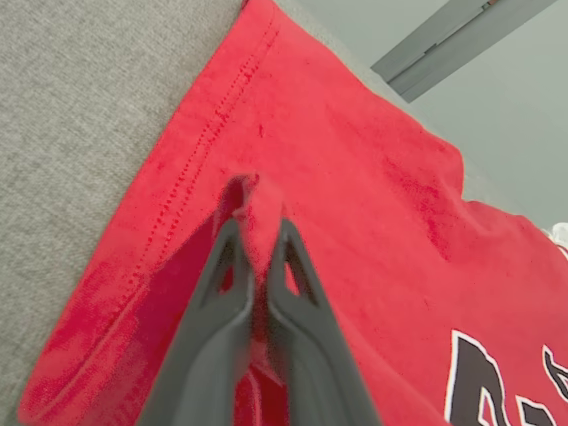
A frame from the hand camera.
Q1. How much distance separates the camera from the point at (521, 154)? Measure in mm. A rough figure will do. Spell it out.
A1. Six hundred ninety-two millimetres.

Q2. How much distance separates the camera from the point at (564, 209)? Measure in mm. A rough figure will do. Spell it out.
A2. Seven hundred forty-nine millimetres.

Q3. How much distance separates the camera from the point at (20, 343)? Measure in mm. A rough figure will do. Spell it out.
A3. One hundred seven millimetres.

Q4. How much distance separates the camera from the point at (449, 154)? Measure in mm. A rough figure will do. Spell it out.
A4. Two hundred sixty-four millimetres.

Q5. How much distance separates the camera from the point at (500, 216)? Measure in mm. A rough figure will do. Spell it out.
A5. Two hundred eighty-five millimetres.

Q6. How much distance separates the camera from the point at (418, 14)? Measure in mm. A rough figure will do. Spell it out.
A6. Five hundred seventy-six millimetres.

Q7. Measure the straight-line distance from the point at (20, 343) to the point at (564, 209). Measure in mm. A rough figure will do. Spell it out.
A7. Seven hundred ninety-nine millimetres.

